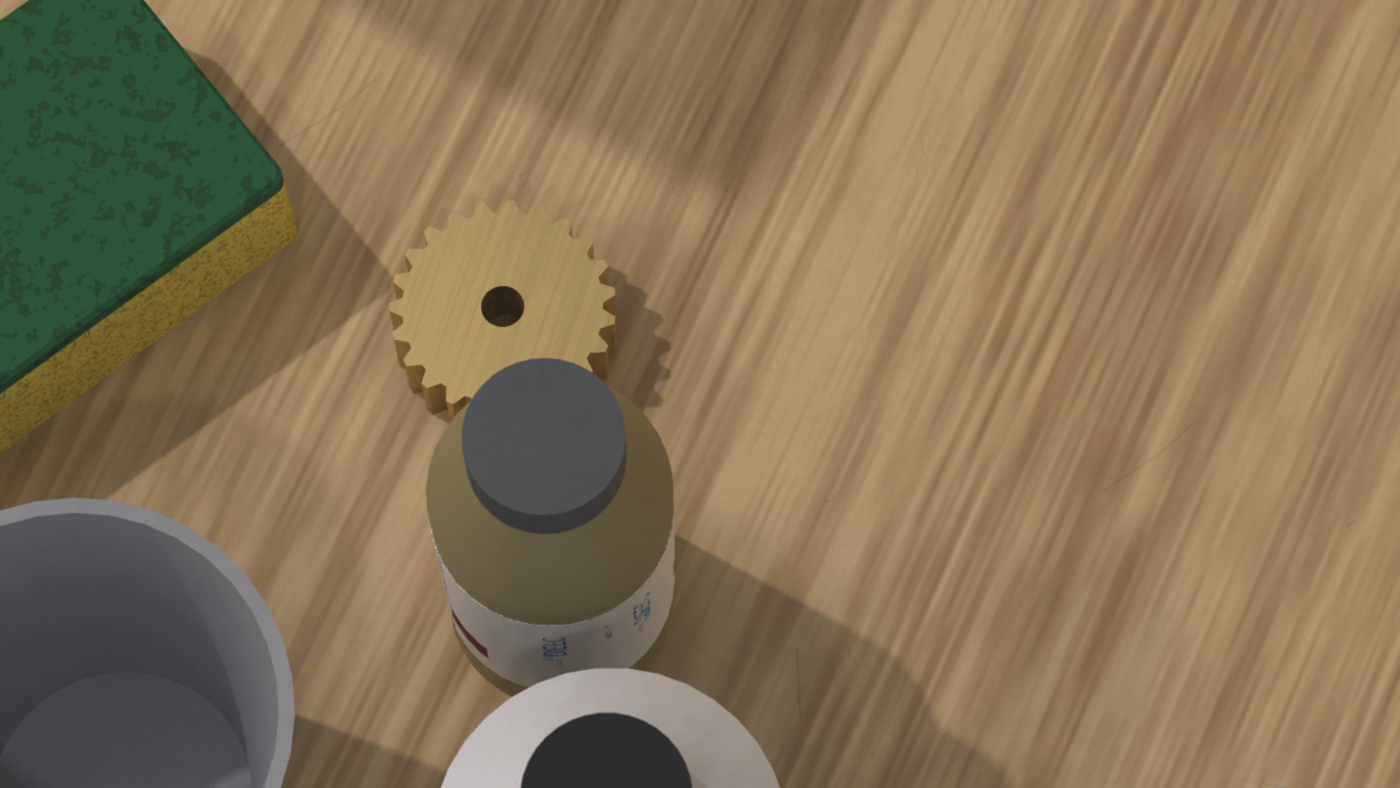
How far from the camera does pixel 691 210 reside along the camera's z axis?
0.86 meters

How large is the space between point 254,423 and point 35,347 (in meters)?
0.06

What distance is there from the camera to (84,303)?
80.9 cm

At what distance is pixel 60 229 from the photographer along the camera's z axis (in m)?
0.81

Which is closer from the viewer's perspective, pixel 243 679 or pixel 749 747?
pixel 749 747

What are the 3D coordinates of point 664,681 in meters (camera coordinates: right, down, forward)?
(-0.007, 0.053, 0.726)

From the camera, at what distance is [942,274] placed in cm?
85.2

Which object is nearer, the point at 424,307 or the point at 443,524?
the point at 443,524

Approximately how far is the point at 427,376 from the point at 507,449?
0.363 ft

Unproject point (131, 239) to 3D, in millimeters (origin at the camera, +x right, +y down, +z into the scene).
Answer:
(-118, -32, 813)

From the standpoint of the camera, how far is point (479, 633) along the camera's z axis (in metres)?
0.78

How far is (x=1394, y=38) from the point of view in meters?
0.87

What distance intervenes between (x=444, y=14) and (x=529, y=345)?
88 millimetres

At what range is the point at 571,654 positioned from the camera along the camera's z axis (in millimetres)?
778

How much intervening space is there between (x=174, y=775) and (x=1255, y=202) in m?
0.26

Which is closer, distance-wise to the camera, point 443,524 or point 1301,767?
point 443,524

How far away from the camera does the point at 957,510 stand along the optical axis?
0.84 m

